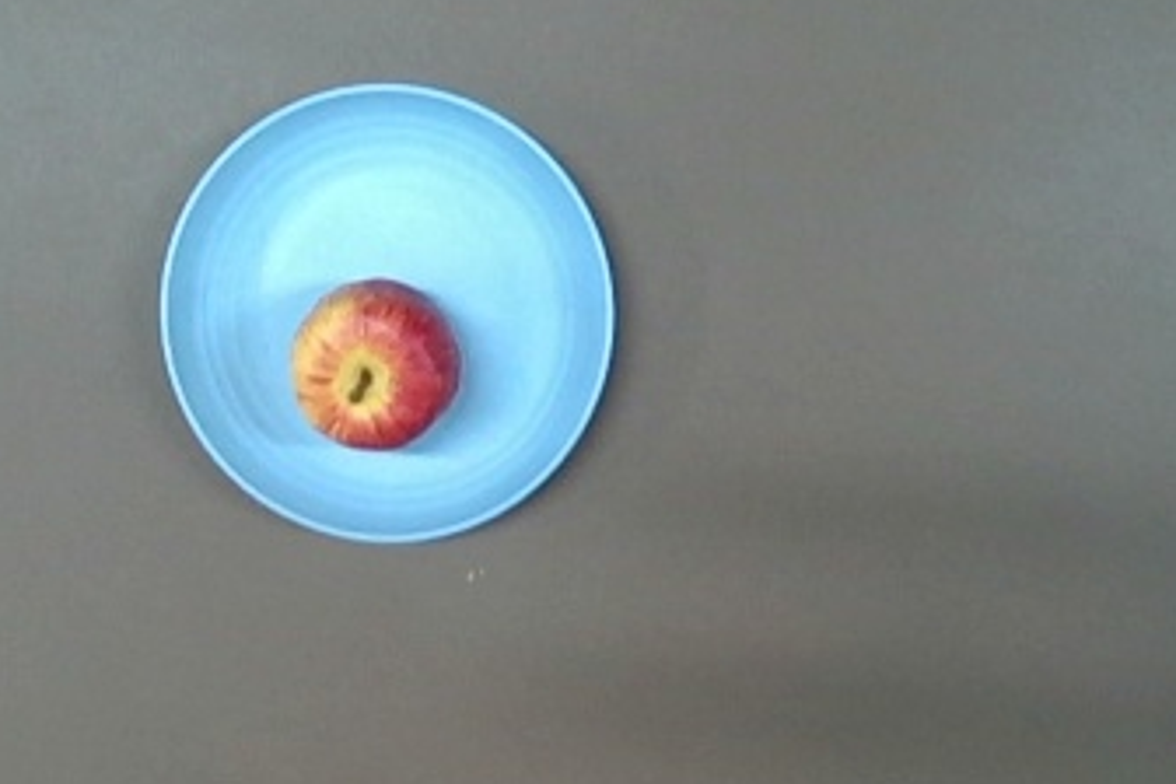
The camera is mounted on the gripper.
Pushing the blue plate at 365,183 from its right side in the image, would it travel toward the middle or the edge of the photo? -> the edge
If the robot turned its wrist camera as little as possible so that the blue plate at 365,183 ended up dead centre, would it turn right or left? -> left
